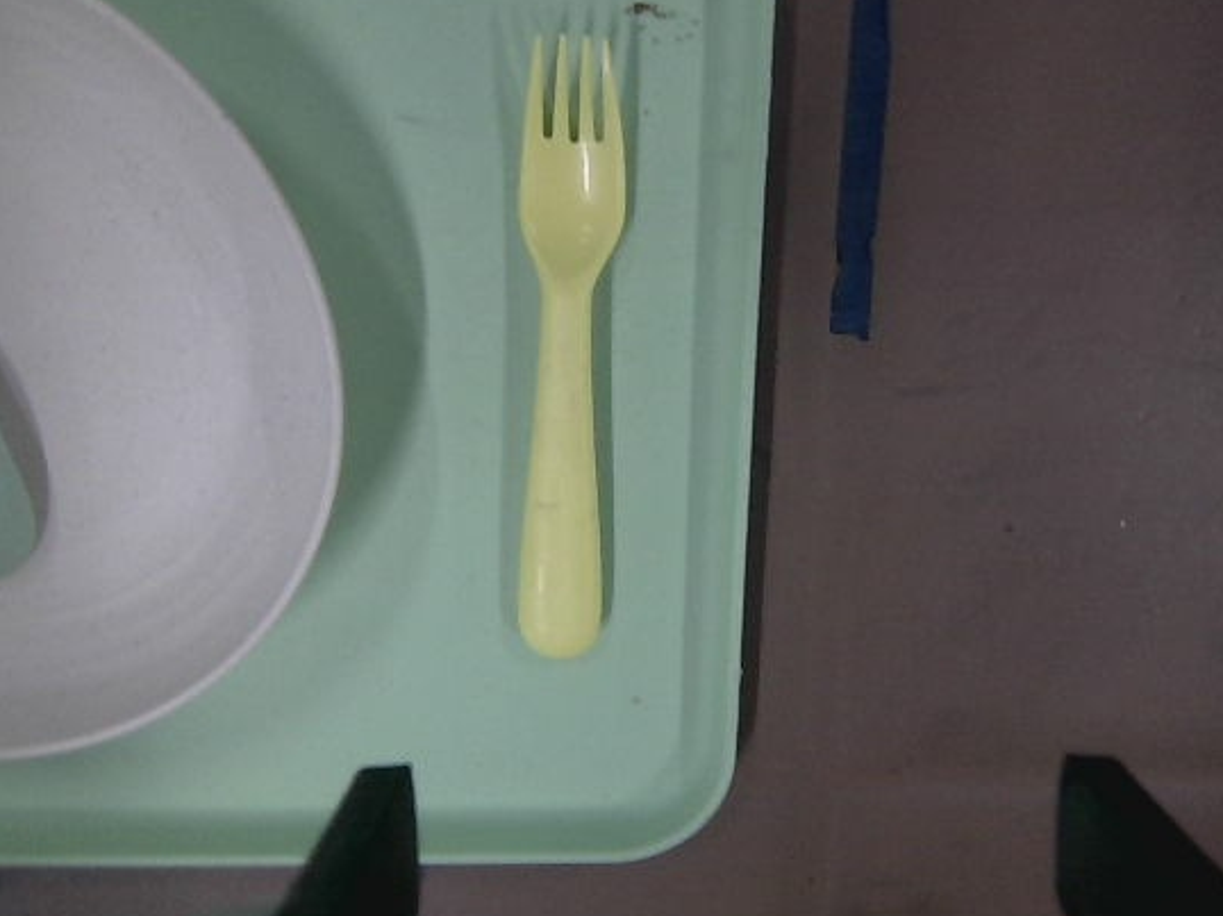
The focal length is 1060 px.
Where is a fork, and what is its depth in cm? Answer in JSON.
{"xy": [564, 405], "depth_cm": 26.9}
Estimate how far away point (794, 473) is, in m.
0.28
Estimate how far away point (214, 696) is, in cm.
29.1
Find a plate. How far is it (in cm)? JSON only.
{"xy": [151, 428], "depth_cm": 26.6}
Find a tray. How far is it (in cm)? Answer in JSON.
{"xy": [671, 771], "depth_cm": 30.3}
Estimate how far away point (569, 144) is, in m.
0.25
